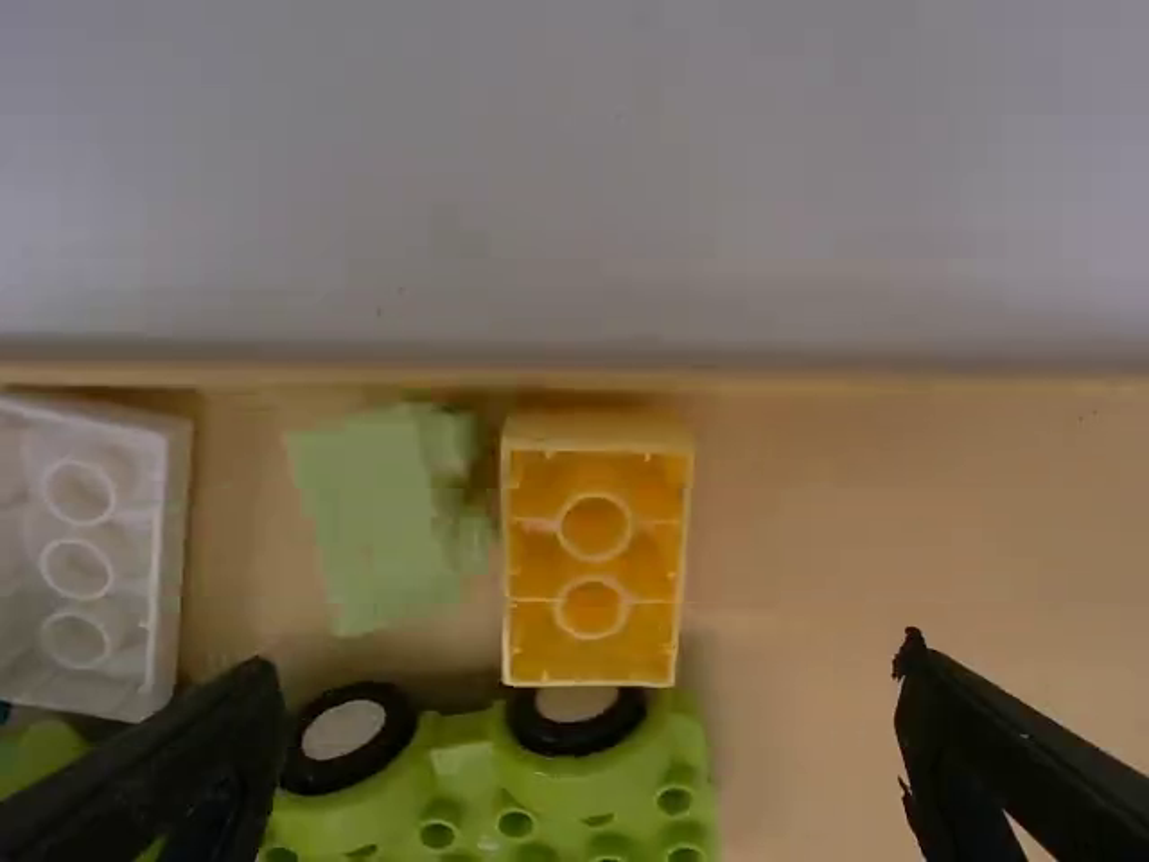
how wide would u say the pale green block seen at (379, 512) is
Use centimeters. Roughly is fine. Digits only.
3
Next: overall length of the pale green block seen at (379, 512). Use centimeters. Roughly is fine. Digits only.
4
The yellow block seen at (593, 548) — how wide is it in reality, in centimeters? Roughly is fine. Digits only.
3
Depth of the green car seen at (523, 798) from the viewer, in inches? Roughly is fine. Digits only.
5
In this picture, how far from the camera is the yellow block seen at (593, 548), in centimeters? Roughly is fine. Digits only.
12
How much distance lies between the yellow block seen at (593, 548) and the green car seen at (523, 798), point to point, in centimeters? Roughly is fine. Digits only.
6
